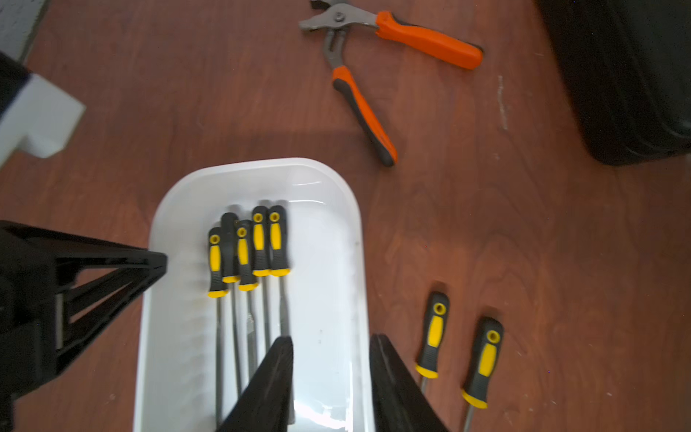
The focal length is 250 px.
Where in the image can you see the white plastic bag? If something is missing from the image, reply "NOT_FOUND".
NOT_FOUND

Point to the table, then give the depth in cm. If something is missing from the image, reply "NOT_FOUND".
x=526, y=242, 21.8 centimeters

